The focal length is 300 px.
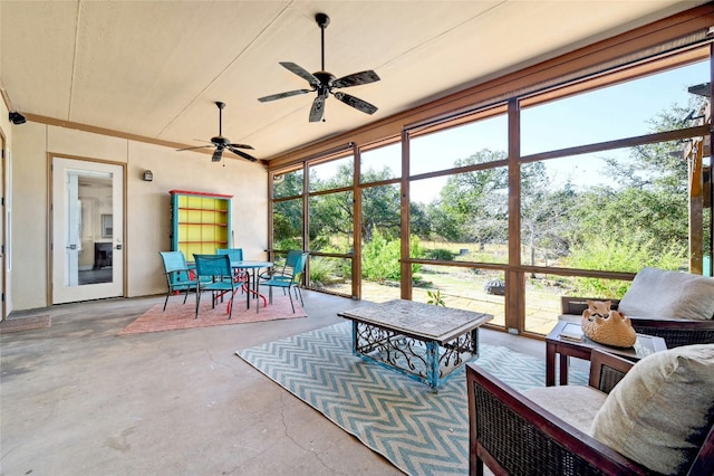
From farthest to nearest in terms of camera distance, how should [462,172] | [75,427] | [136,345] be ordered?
[462,172] > [136,345] > [75,427]

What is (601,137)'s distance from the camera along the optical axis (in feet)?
10.00

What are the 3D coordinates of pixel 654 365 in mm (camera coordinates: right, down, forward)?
(775, 333, 791)

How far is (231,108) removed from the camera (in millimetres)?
4449

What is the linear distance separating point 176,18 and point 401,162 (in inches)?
124

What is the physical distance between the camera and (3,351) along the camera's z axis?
294cm

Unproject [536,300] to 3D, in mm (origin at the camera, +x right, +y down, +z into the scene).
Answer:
(2057, 711, 3486)

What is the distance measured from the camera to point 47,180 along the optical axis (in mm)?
4766

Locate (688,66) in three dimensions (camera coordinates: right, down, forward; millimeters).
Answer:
(2955, -1525, 2701)

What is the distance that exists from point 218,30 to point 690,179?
14.4ft

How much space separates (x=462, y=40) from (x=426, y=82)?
0.84 m

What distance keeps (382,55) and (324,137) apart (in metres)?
2.87

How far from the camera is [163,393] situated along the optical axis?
2184mm

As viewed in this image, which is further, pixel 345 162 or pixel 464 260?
pixel 345 162

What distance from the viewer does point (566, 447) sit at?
0.86 meters

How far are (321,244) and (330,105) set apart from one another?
2.75 metres

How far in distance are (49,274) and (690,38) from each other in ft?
27.1

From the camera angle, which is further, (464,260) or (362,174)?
(362,174)

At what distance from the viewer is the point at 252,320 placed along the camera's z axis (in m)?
4.02

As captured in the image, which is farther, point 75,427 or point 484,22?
point 484,22

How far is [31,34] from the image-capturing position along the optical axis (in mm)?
2783

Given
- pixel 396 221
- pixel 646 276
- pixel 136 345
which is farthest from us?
pixel 396 221

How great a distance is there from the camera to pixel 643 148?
9.39ft
